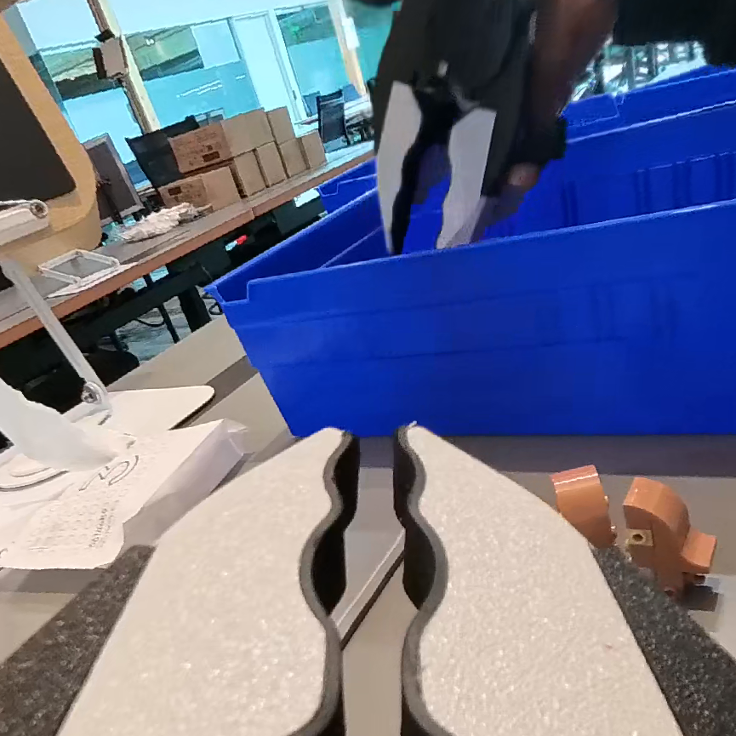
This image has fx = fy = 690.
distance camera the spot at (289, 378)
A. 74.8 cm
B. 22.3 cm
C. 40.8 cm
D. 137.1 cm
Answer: C
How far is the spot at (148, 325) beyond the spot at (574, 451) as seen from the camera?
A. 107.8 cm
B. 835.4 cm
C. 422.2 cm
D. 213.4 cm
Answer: C
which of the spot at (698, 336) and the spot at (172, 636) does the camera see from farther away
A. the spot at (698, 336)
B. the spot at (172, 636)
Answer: A
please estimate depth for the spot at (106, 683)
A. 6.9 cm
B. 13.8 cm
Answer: A
